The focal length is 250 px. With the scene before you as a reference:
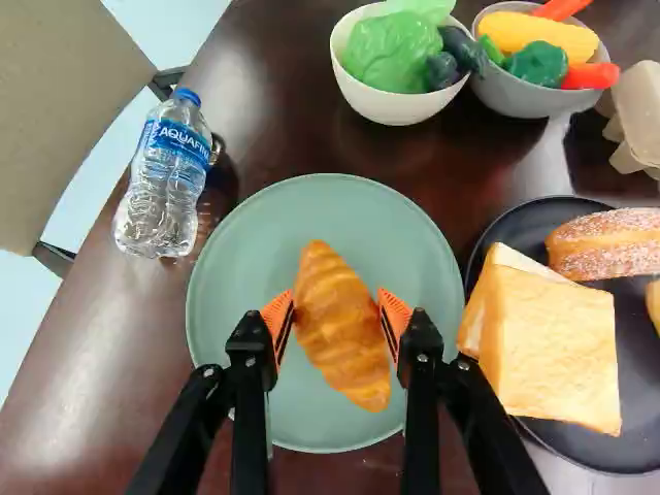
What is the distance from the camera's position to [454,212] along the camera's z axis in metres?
0.277

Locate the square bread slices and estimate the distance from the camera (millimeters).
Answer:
(552, 352), 183 millimeters

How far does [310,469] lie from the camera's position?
200mm

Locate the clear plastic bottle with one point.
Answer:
[164, 179]

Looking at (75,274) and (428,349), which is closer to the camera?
(428,349)

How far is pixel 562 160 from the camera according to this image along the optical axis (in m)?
0.301

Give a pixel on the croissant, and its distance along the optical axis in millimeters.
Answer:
(340, 328), 175 millimeters

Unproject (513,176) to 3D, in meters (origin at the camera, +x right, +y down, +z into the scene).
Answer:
(0.208, -0.098, 0.293)

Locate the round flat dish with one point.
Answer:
(506, 227)

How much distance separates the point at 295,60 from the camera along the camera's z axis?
359 millimetres

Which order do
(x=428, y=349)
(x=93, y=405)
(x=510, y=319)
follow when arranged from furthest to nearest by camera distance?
1. (x=93, y=405)
2. (x=510, y=319)
3. (x=428, y=349)

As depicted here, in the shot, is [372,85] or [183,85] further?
[183,85]

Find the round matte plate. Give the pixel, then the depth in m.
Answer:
(231, 258), 0.248 m

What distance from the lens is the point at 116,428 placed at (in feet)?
0.682

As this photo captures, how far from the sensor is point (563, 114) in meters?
0.326

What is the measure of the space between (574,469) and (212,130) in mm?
516

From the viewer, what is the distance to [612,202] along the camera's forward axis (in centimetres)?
28.2

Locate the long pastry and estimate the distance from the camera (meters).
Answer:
[608,244], 0.205 meters

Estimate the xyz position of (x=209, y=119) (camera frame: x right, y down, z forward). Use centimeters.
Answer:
(-17.1, -18.4, 32.3)

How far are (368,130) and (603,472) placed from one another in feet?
1.324

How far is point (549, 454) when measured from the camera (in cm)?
20.1

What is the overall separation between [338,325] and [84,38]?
26.59 inches

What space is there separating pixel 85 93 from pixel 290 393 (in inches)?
24.98
